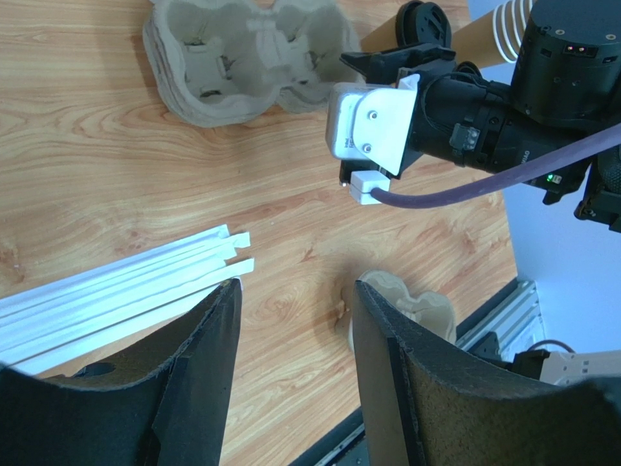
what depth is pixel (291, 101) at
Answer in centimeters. 40.7 centimeters.
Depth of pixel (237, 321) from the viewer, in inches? 5.4 inches.
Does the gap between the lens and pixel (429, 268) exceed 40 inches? Nope.
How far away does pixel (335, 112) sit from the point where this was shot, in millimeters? 245 millimeters.
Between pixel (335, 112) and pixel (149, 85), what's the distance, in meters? 0.209 meters.
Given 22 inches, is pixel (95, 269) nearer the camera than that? Yep.
